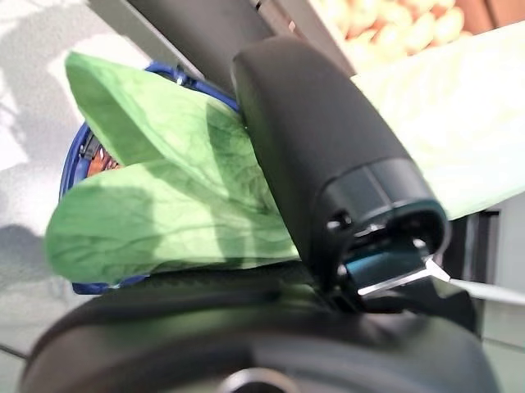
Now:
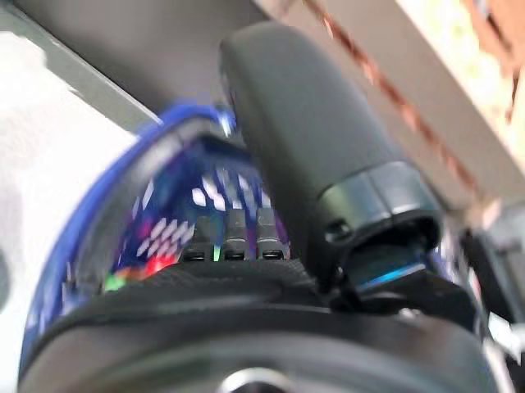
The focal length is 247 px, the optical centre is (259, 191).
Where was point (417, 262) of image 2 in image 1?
on the gripper
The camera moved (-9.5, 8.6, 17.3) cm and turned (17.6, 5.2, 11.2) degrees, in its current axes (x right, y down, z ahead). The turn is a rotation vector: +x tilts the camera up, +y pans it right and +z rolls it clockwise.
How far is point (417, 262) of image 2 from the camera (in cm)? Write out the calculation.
Match in image 1: it moves with the camera, so can't triangulate
Depth ≈ 5.5 cm
